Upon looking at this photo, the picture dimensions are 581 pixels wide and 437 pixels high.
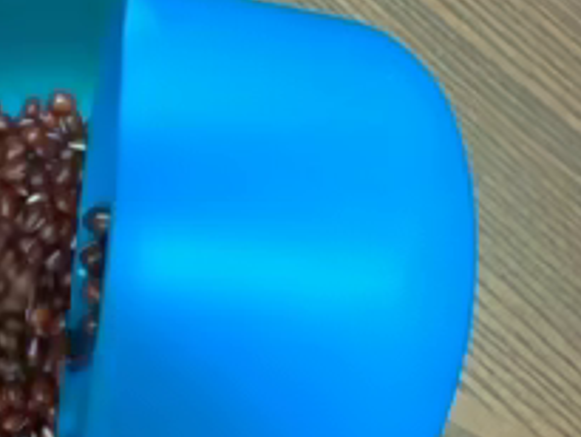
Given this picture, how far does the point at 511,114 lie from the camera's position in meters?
0.343

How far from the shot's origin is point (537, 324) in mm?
332

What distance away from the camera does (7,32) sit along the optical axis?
221mm

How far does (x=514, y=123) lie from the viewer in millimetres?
342

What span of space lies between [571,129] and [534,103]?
0.016 meters

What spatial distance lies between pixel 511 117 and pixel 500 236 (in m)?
0.042

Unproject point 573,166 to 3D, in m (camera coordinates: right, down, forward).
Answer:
(0.095, -0.017, 0.346)

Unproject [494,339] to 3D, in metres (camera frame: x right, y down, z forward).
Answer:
(0.067, 0.041, 0.327)

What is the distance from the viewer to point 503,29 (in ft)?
1.139

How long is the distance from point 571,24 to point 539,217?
70 mm

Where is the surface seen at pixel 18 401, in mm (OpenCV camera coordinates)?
(-69, 47, 225)

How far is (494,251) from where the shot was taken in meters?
0.332

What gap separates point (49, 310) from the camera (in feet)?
0.753

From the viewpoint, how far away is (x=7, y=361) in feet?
0.741

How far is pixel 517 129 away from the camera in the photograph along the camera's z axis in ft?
1.123
